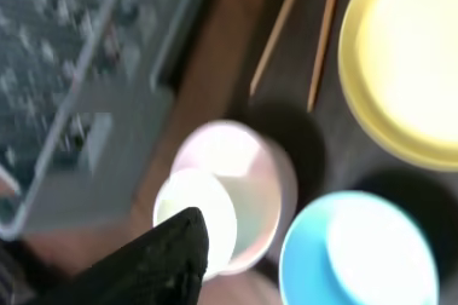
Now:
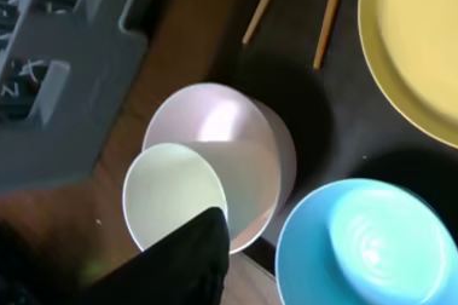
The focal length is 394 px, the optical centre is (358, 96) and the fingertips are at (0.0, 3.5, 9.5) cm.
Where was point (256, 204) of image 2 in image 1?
[261, 225]
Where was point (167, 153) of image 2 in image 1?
[190, 178]
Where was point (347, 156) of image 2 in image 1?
[339, 180]
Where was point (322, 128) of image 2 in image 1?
[317, 160]
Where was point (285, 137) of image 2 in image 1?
[287, 167]
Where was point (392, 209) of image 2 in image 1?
[378, 220]
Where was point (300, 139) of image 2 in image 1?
[300, 171]
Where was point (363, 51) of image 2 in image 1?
[345, 85]
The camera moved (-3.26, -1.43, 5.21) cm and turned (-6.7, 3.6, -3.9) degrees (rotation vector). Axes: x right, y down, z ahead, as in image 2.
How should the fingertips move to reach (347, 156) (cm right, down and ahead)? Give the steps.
Same point in image 1: (339, 180)
Lens distortion: small
Corrected for the turn = (339, 180) rotated by (6.7, -3.6, 3.9) degrees = (311, 131)
Disparity in x = 311 - 347 = -36 px
Pixels from centre = 311 - 358 = -47 px
Depth = (focal length * move right - pixels from centre * move ahead) / disparity = (394 * (-3.26) - (-47) * 5.21) / (-36) = (-1284.44 - (-244.87)) / (-36) = -1039.57 / (-36) = 28.9 cm
Right of the camera = (x - centre x) * depth / focal length = (347 - 358) * 28.9 / 394 = -0.8 cm
Down from the camera = (y - centre y) * depth / focal length = (156 - 96) * 28.9 / 394 = 4.4 cm
Offset = (right, down, depth) - fingertips = (-0.8, 4.4, 28.9) - (0.0, 3.5, 9.5) = (-0.8, 0.9, 19.4) cm
Between the fingers? no
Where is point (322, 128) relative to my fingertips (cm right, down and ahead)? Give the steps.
Same point in image 1: (317, 160)
Lens distortion: small
Corrected for the turn = (317, 160) rotated by (6.7, -3.6, 3.9) degrees = (290, 110)
Disparity in x = 290 - 322 = -32 px
Pixels from centre = 290 - 358 = -68 px
Depth = (focal length * move right - pixels from centre * move ahead) / disparity = (394 * (-3.26) - (-68) * 5.21) / (-32) = (-1284.44 - (-354.28)) / (-32) = -930.16 / (-32) = 29.1 cm
Right of the camera = (x - centre x) * depth / focal length = (322 - 358) * 29.1 / 394 = -2.7 cm
Down from the camera = (y - centre y) * depth / focal length = (128 - 96) * 29.1 / 394 = 2.4 cm
Offset = (right, down, depth) - fingertips = (-2.7, 2.4, 29.1) - (0.0, 3.5, 9.5) = (-2.7, -1.1, 19.6) cm
Between the fingers? no
